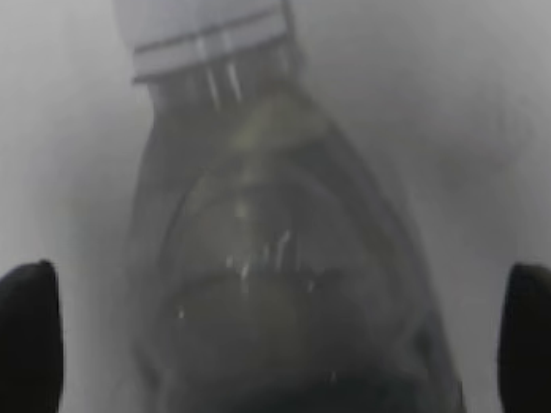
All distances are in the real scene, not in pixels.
A straight line from the spot at [401, 239] to the spot at [265, 174] would be four centimetres long.
Straight-line distance, the spot at [475, 242] to the spot at [309, 3]: seven centimetres.
From the viewpoint of this photo, the spot at [355, 133] is eighteen centimetres away.
Measured from the camera, the spot at [309, 3] is seventeen centimetres away.
The spot at [401, 239] is at a depth of nineteen centimetres.
Taking depth into account, the spot at [149, 342] and the spot at [355, 133] are seven centimetres apart.
